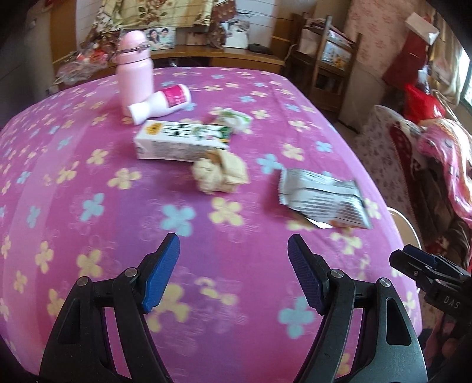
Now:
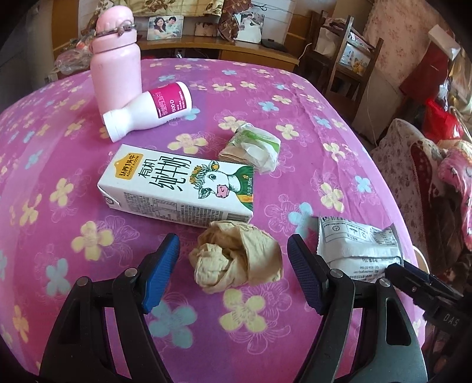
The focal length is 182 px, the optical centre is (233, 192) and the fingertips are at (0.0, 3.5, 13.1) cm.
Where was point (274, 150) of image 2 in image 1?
[244, 120]
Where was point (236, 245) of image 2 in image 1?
[217, 158]
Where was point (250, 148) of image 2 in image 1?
[229, 119]
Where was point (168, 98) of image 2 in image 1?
[174, 95]
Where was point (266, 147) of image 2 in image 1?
[239, 118]
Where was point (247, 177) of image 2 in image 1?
[225, 131]
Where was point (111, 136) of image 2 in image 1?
[135, 121]
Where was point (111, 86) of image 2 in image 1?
[132, 87]
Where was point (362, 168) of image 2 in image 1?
[324, 137]
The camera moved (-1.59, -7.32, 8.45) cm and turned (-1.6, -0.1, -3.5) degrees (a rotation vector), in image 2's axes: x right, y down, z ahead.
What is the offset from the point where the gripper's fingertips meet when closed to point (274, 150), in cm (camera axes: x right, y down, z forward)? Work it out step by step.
In image 1: (244, 120)
Lens distortion: too large to triangulate
Depth by eye ≈ 16.9 cm
Right of the camera ≈ 3.9 cm
Down from the camera ≈ -4.1 cm
Offset = (right, down, depth) - fingertips = (3.9, -4.1, 16.9) - (0.0, 3.5, 13.1) = (3.9, -7.6, 3.8) cm
Between the fingers? no
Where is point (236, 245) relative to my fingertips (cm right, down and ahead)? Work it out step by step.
In image 1: (217, 158)
Lens distortion: small
Corrected for the turn = (217, 158) rotated by (1.6, 0.1, 3.5) degrees = (220, 152)
Disparity in y = 152 - 245 = -93 px
Pixels from centre = 152 - 192 = -40 px
Depth = (focal length × move down - pixels from centre × move ahead) / disparity = (182 × (-7.32) - (-40) × 8.45) / (-93) = (-1332.24 - (-338)) / (-93) = -994.24 / (-93) = 10.7 cm
Right of the camera = (x - centre x) × depth / focal length = (236 - 233) × 10.7 / 182 = 0.2 cm
Down from the camera = (y - centre y) × depth / focal length = (245 - 192) × 10.7 / 182 = 3.1 cm
Offset = (right, down, depth) - fingertips = (0.2, 3.1, 10.7) - (0.0, 3.5, 13.1) = (0.2, -0.4, -2.4) cm
Between the fingers? yes
